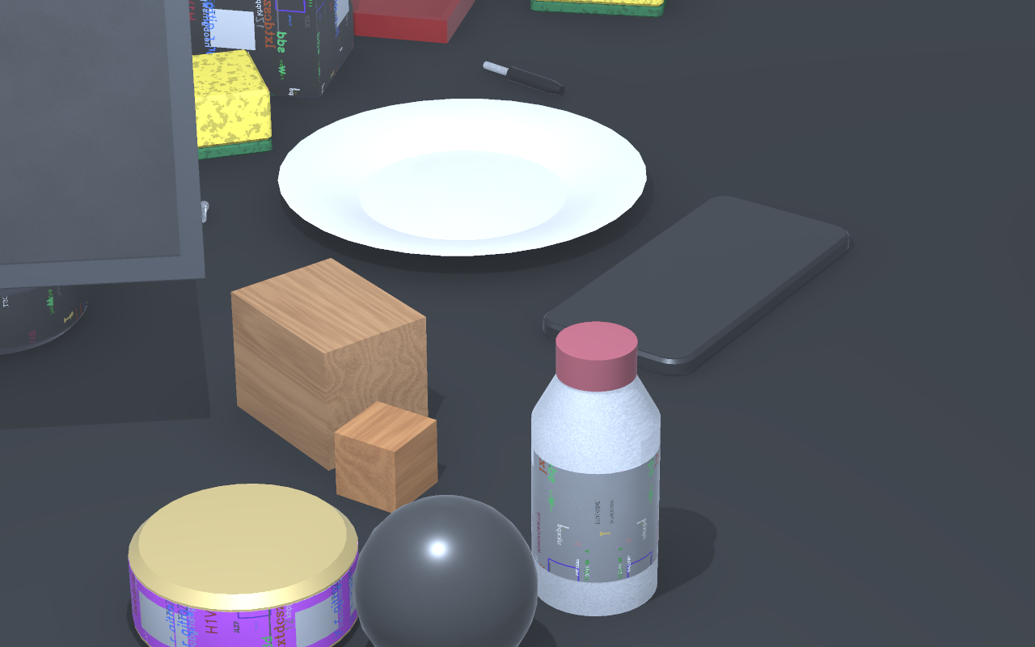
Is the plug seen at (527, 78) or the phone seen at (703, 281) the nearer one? the phone
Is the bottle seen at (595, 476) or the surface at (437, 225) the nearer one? the bottle seen at (595, 476)
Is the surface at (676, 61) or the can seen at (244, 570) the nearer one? the can seen at (244, 570)
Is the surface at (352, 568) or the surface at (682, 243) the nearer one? the surface at (352, 568)
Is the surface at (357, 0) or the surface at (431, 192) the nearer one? the surface at (431, 192)
